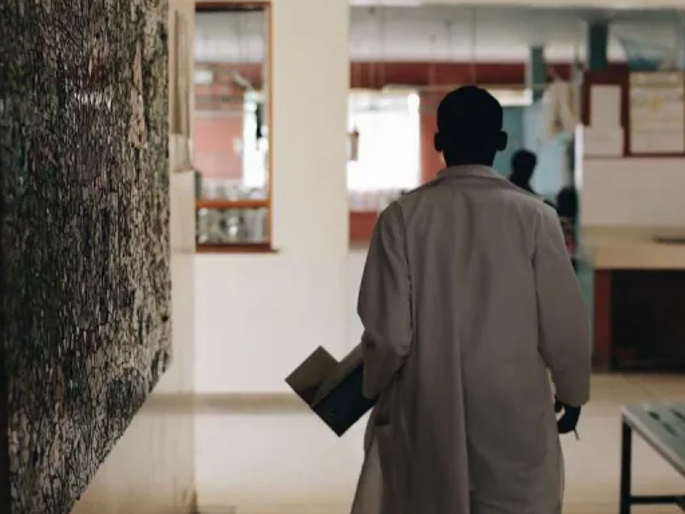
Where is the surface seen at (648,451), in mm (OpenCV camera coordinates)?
(1489, 948, 5186)

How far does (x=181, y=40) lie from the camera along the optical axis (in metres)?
3.69

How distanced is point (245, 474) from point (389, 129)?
1155 centimetres

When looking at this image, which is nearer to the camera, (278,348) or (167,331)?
(167,331)

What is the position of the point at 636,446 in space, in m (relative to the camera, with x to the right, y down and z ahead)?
(1.46, 0.94, 5.29)

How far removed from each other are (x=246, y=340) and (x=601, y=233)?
2.97 m

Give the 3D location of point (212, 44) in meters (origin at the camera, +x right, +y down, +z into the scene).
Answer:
(-1.40, -2.28, 11.35)

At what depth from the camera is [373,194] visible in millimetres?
15192

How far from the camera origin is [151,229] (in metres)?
2.66

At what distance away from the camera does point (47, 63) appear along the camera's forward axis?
1.51 meters

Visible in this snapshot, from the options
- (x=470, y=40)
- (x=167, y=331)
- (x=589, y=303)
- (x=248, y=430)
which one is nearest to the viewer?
(x=167, y=331)

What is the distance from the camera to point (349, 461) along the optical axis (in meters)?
5.08

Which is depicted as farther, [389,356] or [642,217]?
[642,217]

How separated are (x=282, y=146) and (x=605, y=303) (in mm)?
2675

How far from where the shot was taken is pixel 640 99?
7.62 metres

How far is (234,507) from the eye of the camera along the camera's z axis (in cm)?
428

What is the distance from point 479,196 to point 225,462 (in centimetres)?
308

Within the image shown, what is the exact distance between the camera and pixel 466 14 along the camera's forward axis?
32.9ft

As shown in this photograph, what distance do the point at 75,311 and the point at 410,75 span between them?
13100 mm

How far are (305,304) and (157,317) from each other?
11.4 feet

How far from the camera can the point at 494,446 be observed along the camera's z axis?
226 centimetres

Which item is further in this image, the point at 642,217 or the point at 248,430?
the point at 642,217

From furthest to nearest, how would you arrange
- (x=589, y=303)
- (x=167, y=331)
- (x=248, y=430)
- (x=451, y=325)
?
1. (x=589, y=303)
2. (x=248, y=430)
3. (x=167, y=331)
4. (x=451, y=325)
